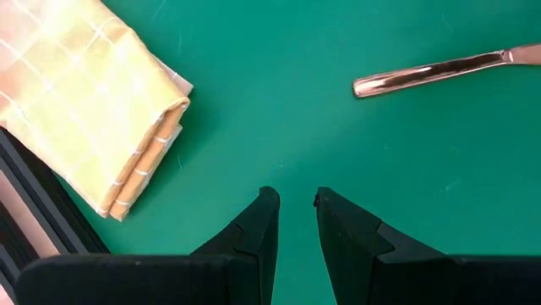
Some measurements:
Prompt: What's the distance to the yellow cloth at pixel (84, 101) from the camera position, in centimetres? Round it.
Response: 21

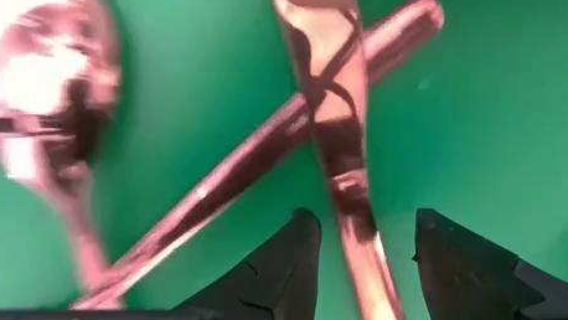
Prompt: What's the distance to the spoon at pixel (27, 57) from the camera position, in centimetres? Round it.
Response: 10

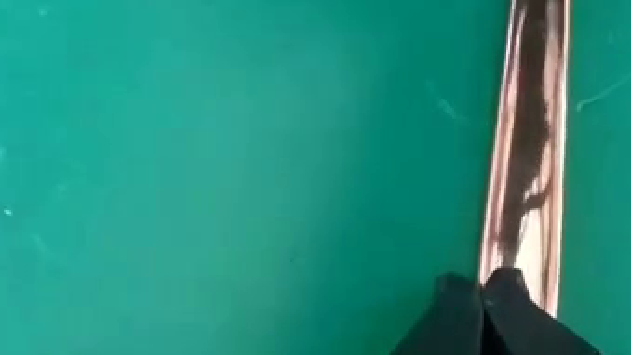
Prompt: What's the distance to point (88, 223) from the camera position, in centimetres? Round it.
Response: 11

